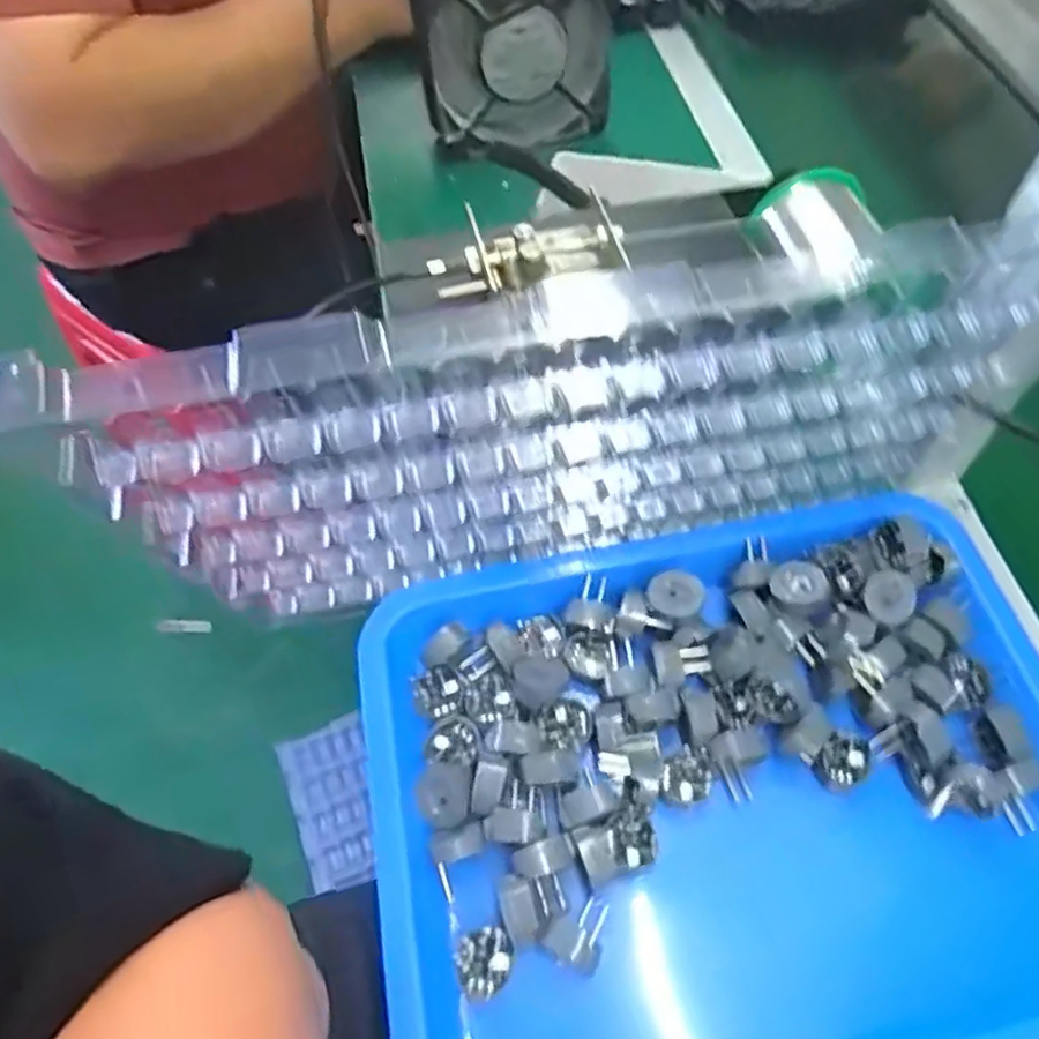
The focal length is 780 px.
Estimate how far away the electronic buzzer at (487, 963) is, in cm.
33.6
